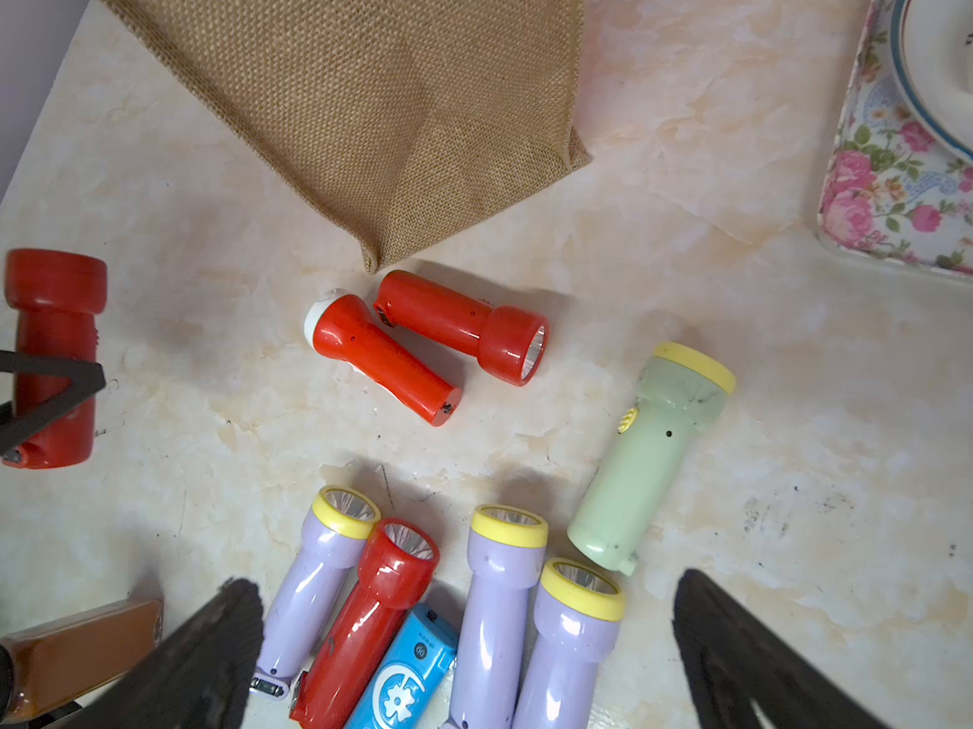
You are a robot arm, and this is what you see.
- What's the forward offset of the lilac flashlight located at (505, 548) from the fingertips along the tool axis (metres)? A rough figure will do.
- 0.11 m.
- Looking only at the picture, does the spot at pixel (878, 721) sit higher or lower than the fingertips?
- Lower.
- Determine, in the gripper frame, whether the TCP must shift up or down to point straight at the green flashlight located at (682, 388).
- Down.
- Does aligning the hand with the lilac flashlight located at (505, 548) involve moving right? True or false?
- True.
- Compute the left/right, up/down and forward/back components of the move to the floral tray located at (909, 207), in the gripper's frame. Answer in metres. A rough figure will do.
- Right by 0.26 m, up by 0.05 m, forward by 0.20 m.
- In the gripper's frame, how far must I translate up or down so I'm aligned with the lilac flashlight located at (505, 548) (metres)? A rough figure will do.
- Down by 0.11 m.
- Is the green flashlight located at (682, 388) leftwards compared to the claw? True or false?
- False.
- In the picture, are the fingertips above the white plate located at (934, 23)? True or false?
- False.
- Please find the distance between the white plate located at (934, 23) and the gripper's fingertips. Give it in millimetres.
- 405 mm.
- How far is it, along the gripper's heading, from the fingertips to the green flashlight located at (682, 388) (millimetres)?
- 138 mm.
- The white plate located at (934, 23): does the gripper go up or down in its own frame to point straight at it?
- Up.
